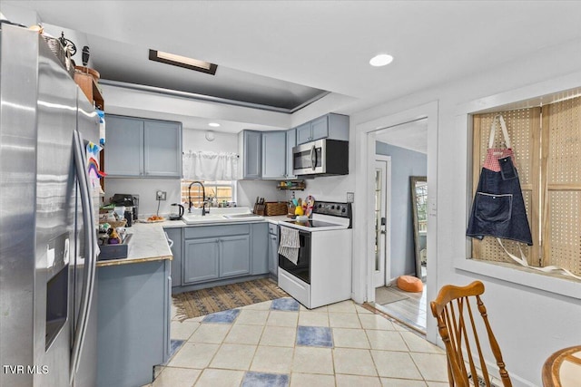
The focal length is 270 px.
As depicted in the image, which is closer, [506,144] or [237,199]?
[506,144]

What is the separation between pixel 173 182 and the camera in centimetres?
400

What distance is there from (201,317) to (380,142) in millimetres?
3169

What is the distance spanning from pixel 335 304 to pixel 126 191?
3.09m

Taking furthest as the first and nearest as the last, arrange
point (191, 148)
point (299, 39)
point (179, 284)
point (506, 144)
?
point (191, 148) > point (179, 284) > point (506, 144) > point (299, 39)

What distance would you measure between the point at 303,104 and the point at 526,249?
2.76 metres

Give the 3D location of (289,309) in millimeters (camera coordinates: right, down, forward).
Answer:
(-15, 1280, 3006)

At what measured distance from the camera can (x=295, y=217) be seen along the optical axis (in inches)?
163

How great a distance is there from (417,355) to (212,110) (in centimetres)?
333

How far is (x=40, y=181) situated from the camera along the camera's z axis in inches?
27.9

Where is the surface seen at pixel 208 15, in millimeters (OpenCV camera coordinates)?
(-439, -951, 1458)

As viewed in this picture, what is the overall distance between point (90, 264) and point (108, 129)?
113 inches

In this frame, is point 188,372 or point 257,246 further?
point 257,246

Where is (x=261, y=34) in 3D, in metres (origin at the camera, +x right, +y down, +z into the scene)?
(-0.17, -0.95, 1.63)

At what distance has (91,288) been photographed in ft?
3.30

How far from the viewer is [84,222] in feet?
3.15

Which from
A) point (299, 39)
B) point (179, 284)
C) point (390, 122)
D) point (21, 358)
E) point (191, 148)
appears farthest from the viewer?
point (191, 148)

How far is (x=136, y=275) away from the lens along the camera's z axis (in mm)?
1781

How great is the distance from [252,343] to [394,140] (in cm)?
311

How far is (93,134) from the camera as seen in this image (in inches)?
51.0

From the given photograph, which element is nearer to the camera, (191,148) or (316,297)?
(316,297)

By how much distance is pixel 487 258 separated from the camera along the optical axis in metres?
2.10

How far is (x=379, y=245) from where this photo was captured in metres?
3.88
